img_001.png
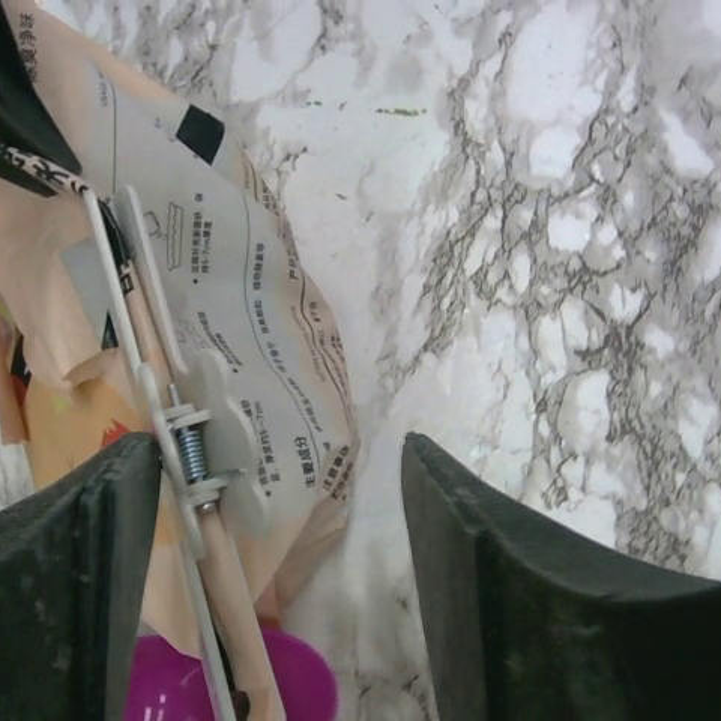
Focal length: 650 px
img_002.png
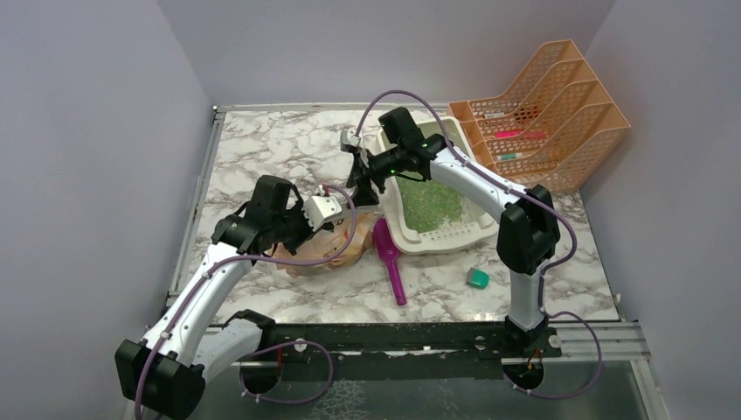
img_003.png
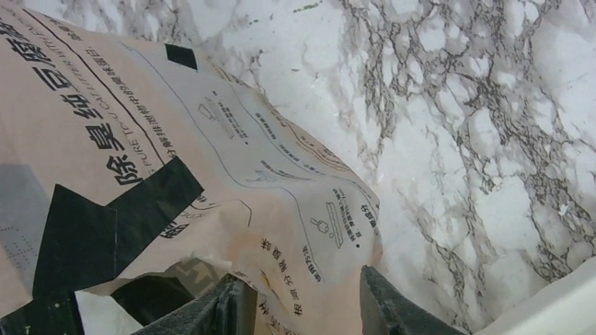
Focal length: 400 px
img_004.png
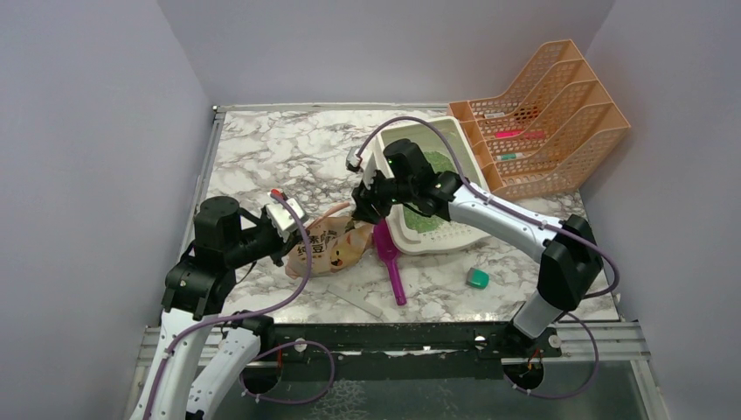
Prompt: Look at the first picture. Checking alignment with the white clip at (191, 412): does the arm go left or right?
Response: left

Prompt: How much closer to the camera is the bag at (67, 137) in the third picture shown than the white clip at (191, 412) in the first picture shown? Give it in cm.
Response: 5.2

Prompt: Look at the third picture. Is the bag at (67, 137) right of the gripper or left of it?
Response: left

